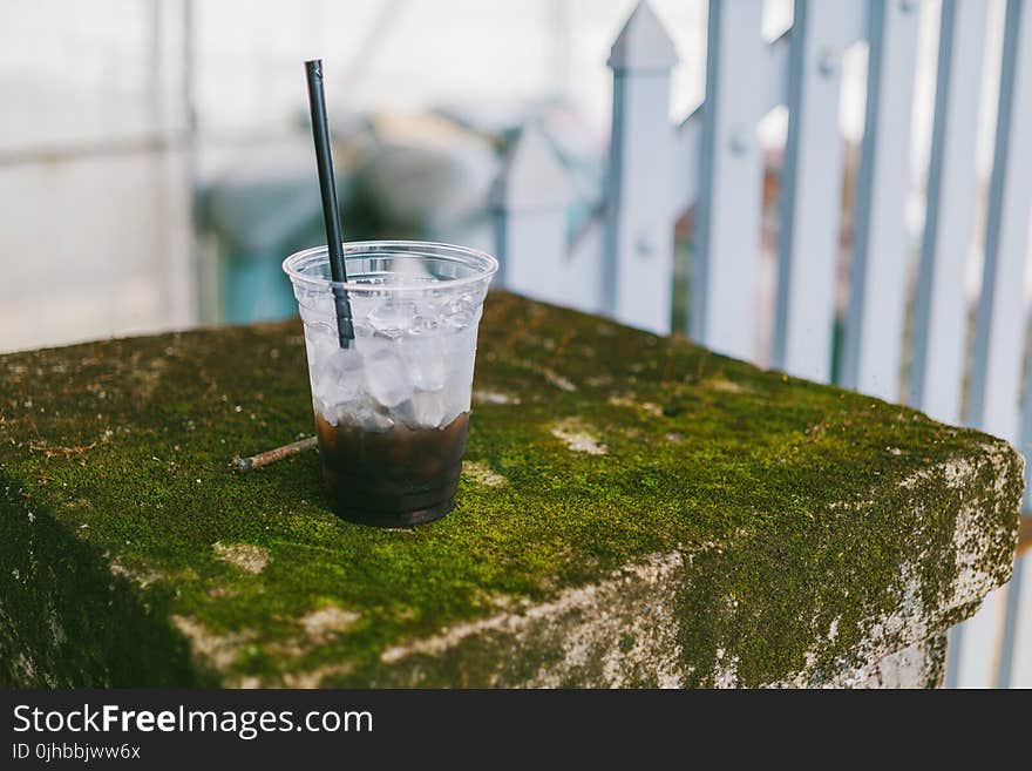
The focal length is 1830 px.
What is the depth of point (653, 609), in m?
0.791
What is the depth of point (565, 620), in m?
0.761
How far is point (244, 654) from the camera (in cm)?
71.3
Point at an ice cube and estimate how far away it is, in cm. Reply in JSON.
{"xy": [385, 372], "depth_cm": 78.1}
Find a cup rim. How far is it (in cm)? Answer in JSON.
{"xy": [395, 245], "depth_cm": 88.8}
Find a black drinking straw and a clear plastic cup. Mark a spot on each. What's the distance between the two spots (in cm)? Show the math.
Black drinking straw: at (328, 200), depth ≈ 79.5 cm
Clear plastic cup: at (393, 372), depth ≈ 78.2 cm
Gap across the image ≈ 8.0 cm
Depth gap = 79.5 − 78.2 = 1.3 cm
Straight-line distance = √(gap across the image² + depth gap²) = √(8.0² + 1.3²) = 8.1 cm
